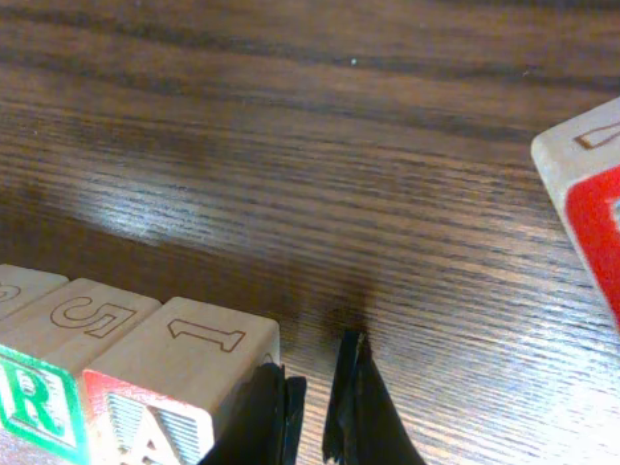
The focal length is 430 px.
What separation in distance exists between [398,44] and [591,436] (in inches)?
3.27

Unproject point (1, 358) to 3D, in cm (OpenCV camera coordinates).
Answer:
(-6.8, 2.8, 9.1)

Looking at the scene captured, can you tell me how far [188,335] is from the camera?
3.70 inches

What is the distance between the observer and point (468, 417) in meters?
0.094

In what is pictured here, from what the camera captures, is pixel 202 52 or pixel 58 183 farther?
pixel 58 183

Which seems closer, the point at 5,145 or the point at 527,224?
the point at 527,224

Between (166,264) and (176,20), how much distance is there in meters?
0.056

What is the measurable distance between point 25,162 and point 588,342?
0.448 ft

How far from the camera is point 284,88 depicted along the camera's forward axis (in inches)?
3.19

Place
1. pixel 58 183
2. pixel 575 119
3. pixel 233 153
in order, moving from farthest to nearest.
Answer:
pixel 58 183, pixel 233 153, pixel 575 119

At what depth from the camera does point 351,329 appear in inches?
3.77

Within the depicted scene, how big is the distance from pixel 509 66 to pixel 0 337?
0.114 meters

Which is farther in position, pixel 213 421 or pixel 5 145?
pixel 5 145

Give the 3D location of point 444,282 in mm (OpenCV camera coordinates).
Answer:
(26, 10, 85)

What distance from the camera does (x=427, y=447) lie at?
101mm

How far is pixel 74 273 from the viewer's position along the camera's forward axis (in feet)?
0.395

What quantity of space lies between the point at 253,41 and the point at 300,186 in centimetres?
2.9

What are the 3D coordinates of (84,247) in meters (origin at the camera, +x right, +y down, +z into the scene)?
(-0.062, 0.004, 0.115)

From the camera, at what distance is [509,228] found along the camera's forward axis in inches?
3.04

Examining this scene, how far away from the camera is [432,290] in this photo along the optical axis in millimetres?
86

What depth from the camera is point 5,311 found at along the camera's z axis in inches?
3.97

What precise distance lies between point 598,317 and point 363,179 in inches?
1.88

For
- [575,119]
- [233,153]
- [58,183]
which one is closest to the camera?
[575,119]
